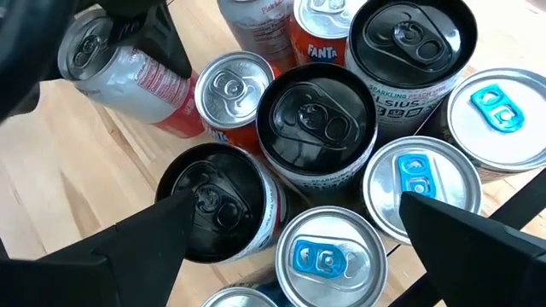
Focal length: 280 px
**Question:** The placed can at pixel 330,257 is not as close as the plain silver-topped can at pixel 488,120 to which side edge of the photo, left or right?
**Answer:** right

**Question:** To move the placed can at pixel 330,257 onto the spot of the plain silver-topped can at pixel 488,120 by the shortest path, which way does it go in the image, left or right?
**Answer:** right

